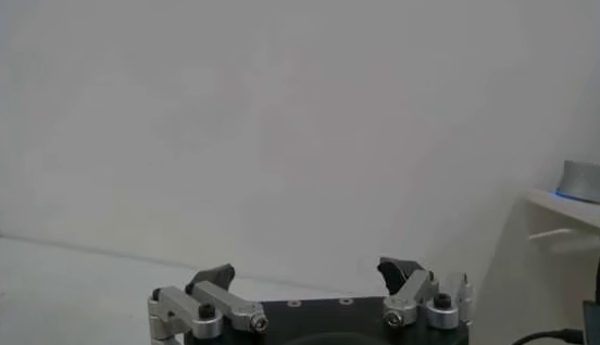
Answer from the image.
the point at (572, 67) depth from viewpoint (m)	0.52
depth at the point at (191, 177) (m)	0.56
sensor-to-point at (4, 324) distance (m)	0.38
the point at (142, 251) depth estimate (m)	0.58
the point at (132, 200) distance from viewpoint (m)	0.57
